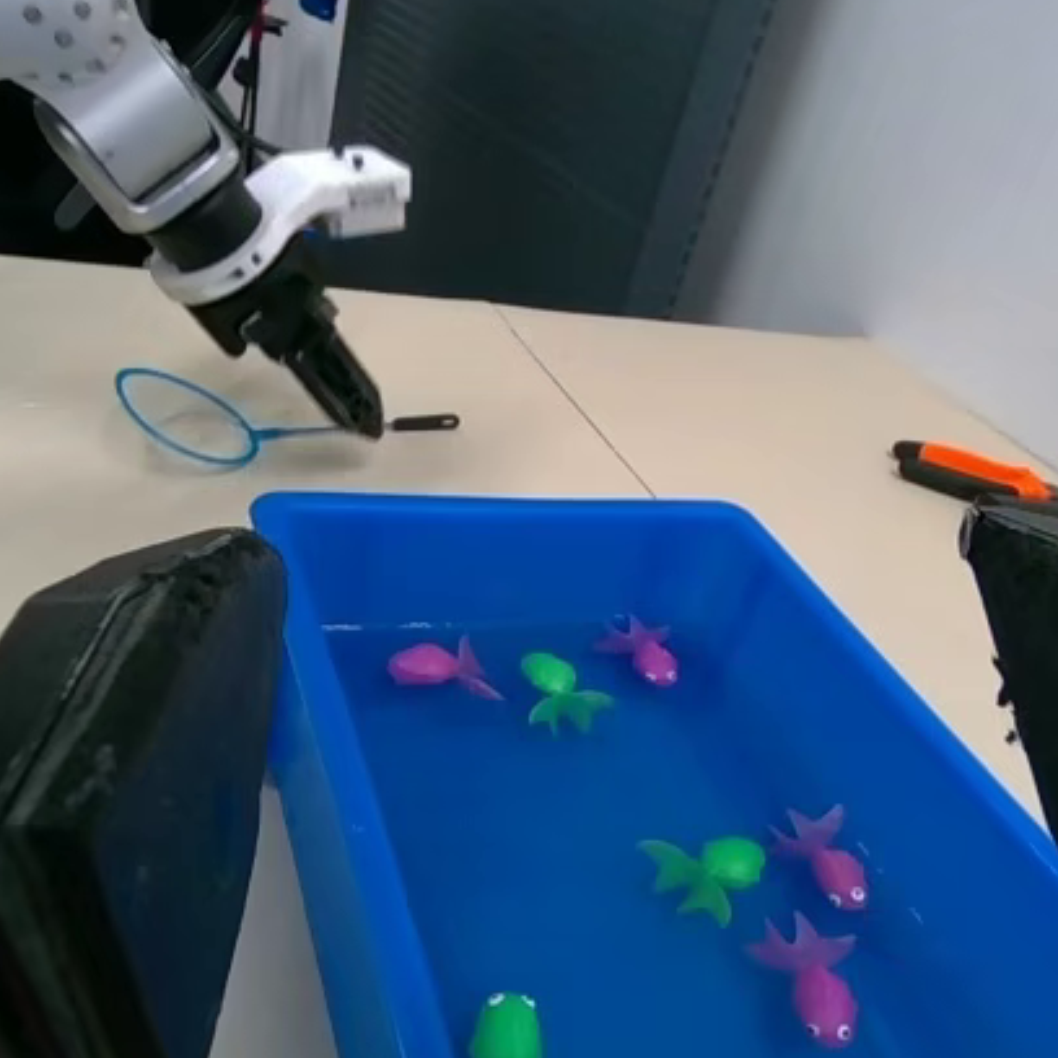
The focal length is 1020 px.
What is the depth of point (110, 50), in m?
0.36
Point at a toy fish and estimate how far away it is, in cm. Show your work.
Location: (732, 859)
Edges: (658, 883), (759, 880)
Span in the image = sqrt((759 - 658)**2 + (883 - 880)**2) = 101 px
Actual span ~ 3.2 cm
Distance = focal length * actual span / span in the image = 1020 * 3.2 / 101 = 32.3 cm
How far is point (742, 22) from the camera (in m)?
0.94
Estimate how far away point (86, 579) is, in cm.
7.6
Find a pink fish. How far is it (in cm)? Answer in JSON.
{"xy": [823, 999], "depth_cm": 28.6}
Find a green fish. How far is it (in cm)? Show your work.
Location: (553, 675)
Edges: (521, 670), (589, 725)
Span in the image = sqrt((589 - 521)**2 + (725 - 670)**2) = 87 px
Actual span ~ 3.3 cm
Distance = focal length * actual span / span in the image = 1020 * 3.3 / 87 = 38.7 cm
